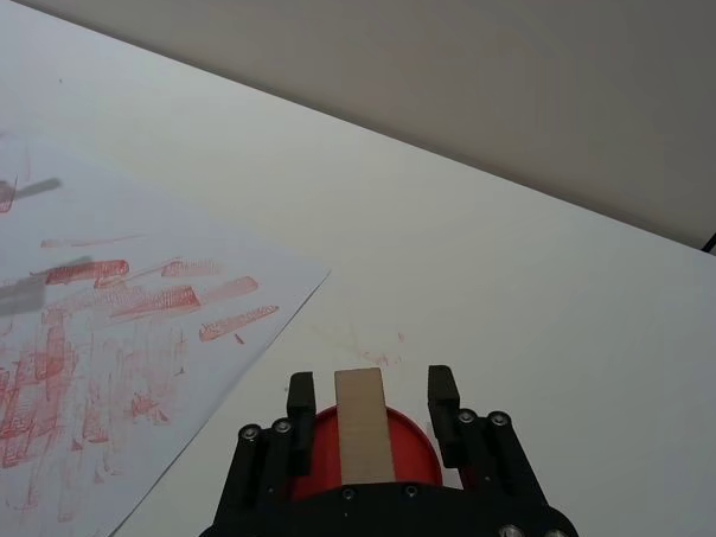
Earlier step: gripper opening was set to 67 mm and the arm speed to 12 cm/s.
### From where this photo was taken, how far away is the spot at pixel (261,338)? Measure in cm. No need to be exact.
24 cm

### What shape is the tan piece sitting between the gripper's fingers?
a rectangular block

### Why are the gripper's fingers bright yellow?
The gripper's fingers are actually black, not yellow.

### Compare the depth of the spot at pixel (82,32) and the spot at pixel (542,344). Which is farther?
the spot at pixel (82,32)

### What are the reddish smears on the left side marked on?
paper

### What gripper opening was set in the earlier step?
67 mm

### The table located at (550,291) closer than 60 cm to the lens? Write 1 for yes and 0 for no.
1

